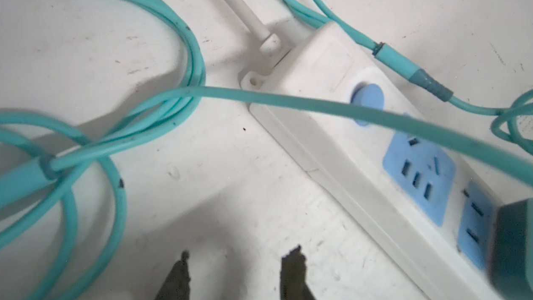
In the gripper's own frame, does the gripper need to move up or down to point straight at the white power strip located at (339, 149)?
up
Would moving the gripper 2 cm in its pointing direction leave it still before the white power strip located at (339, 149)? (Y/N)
Y
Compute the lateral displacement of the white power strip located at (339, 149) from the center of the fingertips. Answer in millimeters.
right by 43
